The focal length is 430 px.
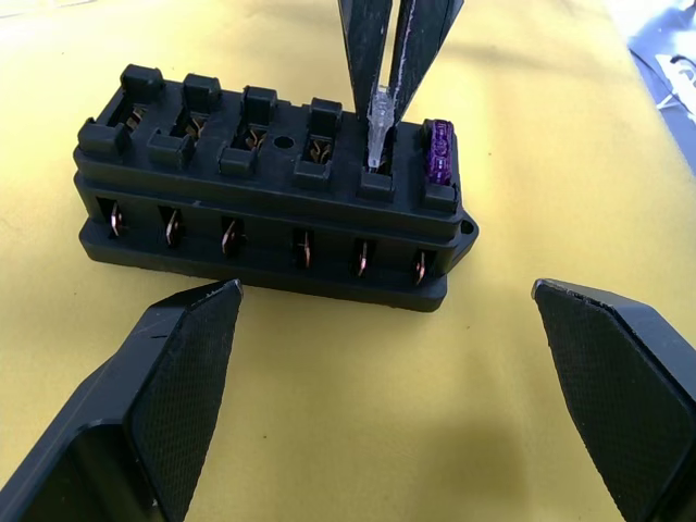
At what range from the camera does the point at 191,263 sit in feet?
0.35

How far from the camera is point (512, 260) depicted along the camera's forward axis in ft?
0.42

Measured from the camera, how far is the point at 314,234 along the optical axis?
0.336ft

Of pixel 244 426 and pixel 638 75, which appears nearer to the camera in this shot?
pixel 244 426

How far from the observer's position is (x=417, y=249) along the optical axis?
103 mm

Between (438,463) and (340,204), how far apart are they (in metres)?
0.06

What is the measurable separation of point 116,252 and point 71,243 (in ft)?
0.06

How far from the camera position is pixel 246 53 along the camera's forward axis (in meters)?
0.17

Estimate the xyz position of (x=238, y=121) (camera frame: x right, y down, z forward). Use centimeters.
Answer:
(-2.7, -3.4, 10.7)

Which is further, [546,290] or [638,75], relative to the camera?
[638,75]

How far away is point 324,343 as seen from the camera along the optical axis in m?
0.11

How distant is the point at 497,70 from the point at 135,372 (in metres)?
0.19

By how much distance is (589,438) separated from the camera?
0.08 m

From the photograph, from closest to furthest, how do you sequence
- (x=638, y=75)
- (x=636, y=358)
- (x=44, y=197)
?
(x=636, y=358) < (x=44, y=197) < (x=638, y=75)

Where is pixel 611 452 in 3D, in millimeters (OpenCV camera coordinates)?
(46, 34, 72)

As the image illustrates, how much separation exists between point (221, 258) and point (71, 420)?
56mm

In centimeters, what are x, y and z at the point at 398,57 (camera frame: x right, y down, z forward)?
(1.2, -4.6, 9.6)

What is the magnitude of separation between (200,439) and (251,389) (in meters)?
0.02

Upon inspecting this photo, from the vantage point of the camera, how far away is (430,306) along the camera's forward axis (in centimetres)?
11.2

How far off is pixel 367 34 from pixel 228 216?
0.172 feet

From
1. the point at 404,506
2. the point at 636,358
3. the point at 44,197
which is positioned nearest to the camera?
the point at 636,358

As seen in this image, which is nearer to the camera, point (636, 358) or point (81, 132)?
point (636, 358)

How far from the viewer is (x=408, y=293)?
108 mm
